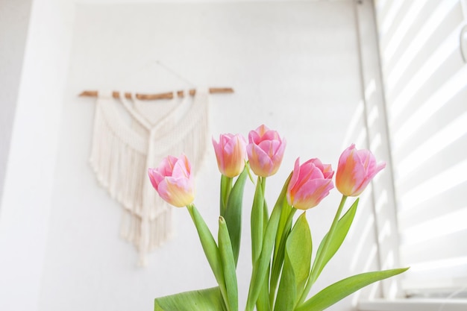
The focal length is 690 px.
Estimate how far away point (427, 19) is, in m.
1.159
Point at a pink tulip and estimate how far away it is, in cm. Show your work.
Pixel: (174, 180)
Endpoints: (164, 158), (185, 205)
Apparent size = √((185 − 164)² + (205 − 158)²) = 51 px
True size ≈ 5.8 cm
Depth = focal length × true size ÷ apparent size = 690 × 5.8 ÷ 51 = 78.5 cm
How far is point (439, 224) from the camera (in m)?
1.114
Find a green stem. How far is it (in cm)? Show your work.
Pixel: (322, 253)
Endpoints: (298, 305), (346, 195)
Apparent size = √((346 − 298)² + (305 − 195)²) = 120 px
True size ≈ 14.0 cm
Depth = focal length × true size ÷ apparent size = 690 × 14.0 ÷ 120 = 80.5 cm
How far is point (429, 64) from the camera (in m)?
1.159
